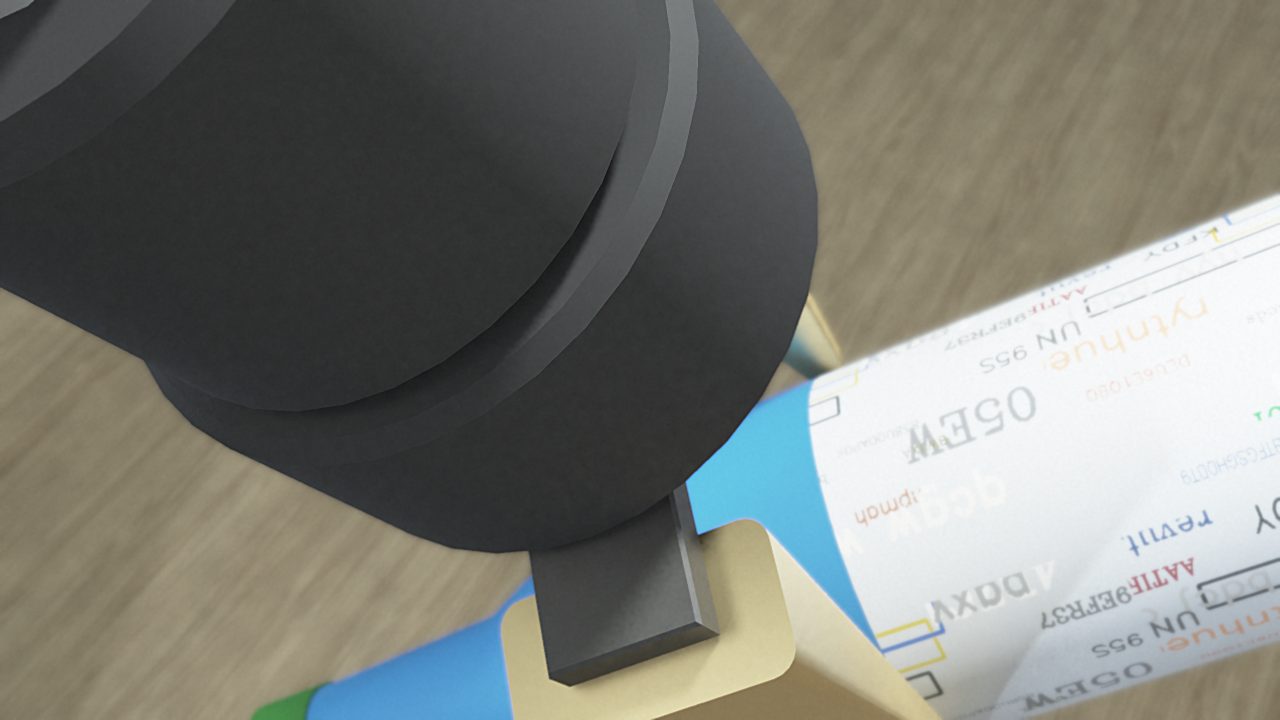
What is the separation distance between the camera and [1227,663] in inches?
63.04

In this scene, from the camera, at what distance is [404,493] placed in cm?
16.2

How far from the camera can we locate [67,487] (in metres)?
1.827

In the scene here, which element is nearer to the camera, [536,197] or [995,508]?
[536,197]

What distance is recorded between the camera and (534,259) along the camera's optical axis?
143 mm

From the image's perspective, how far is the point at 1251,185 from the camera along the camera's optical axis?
6.938ft

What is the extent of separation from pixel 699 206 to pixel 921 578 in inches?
5.38

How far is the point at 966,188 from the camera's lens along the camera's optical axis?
2134 mm

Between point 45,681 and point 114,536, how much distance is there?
0.193 metres

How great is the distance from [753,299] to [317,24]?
2.60 inches

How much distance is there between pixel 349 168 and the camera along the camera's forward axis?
124 millimetres

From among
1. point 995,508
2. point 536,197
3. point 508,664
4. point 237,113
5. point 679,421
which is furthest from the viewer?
point 995,508

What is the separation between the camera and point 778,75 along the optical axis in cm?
233.0

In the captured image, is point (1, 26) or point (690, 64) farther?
point (690, 64)

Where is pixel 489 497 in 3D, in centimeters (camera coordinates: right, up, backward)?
(-1.6, -1.5, -16.4)

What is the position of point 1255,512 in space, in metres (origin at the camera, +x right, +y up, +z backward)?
(0.101, -0.025, -0.255)

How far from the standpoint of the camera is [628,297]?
0.149m

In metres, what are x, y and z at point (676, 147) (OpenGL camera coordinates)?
(0.004, 0.020, -0.149)

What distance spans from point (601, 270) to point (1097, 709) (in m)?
1.542

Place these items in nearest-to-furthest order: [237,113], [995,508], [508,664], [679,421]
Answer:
[237,113] < [679,421] < [508,664] < [995,508]

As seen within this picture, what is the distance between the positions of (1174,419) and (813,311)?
7.2cm

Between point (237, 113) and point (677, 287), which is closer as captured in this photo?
point (237, 113)

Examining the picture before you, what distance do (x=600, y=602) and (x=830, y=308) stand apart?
182.5cm
